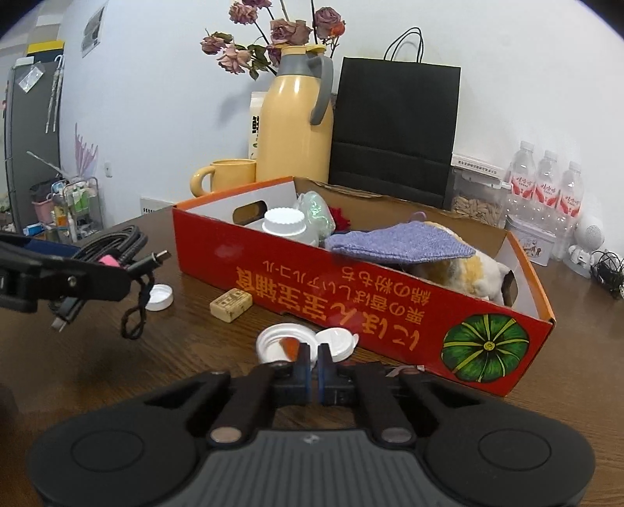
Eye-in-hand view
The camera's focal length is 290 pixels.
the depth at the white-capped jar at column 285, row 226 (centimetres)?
25.2 cm.
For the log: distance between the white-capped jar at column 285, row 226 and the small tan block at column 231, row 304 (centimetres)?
8.2 cm.
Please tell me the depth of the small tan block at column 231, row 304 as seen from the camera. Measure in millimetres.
228 mm.
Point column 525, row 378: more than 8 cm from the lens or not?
Yes.
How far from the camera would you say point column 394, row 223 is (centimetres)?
38.6 cm.
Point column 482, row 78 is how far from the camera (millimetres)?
438 mm.
